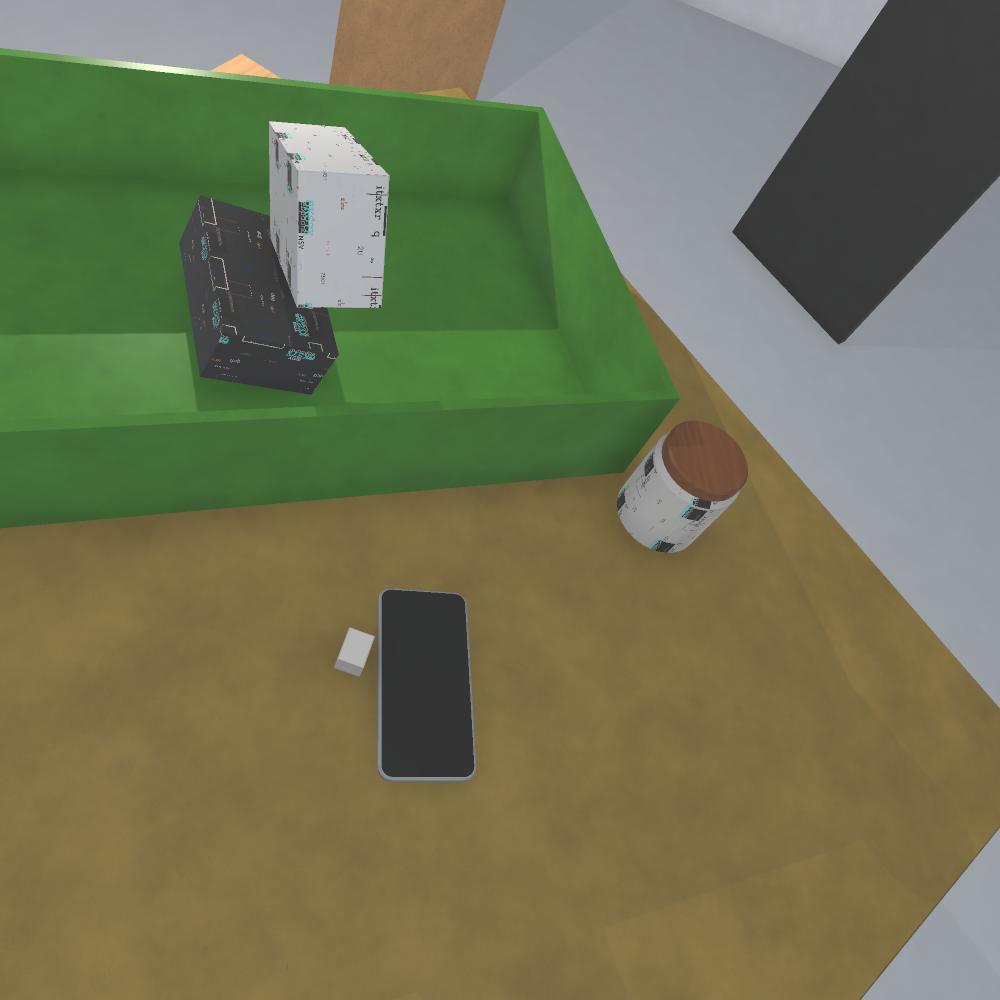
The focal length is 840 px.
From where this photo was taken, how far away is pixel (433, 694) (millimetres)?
648
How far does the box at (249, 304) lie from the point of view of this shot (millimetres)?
701
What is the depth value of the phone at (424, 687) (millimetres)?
649
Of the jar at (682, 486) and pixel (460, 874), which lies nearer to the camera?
pixel (460, 874)
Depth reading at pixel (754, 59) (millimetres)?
3199
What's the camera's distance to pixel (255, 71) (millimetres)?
994
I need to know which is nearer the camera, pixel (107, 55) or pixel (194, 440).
pixel (194, 440)
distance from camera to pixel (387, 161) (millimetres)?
913
